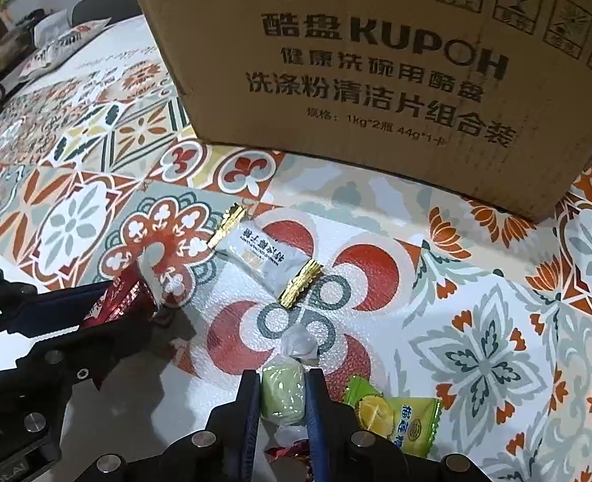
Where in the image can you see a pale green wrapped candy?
(283, 394)

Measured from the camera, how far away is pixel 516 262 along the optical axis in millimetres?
146

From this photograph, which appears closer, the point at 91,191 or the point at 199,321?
the point at 199,321

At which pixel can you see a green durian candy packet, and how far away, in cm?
(396, 420), 10.7 cm

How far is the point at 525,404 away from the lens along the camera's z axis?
0.351 feet

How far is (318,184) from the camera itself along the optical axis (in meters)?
0.182

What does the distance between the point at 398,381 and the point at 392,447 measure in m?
0.059

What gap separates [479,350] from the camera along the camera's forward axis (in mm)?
124

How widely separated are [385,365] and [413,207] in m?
0.088

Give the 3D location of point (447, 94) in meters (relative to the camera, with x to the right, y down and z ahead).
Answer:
(0.066, -0.067, 0.119)

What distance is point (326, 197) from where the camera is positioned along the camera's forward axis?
0.176 metres

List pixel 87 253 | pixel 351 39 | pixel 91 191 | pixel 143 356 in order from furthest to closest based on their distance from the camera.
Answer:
pixel 91 191 → pixel 87 253 → pixel 143 356 → pixel 351 39

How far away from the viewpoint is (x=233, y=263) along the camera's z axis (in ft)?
0.524

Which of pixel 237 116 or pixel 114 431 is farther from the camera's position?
pixel 237 116

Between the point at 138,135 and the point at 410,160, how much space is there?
21.2 centimetres

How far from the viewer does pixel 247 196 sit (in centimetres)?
18.2

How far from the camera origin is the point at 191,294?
153mm

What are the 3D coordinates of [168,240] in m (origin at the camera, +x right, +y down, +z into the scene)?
(-0.073, -0.002, 0.172)

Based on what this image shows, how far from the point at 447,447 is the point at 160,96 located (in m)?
0.345
